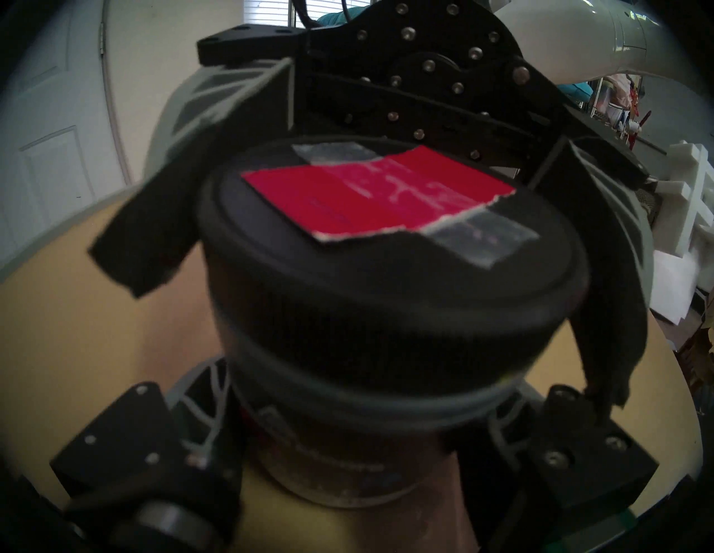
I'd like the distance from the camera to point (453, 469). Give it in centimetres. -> approx. 8.5 centimetres
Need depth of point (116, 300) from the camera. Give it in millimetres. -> approx. 129 millimetres
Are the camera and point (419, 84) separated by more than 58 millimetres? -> yep
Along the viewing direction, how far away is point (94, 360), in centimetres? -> approx. 9.9 centimetres
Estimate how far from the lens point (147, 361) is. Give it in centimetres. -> approx. 10.5 centimetres
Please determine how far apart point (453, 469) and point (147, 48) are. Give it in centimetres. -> approx. 104.3 centimetres
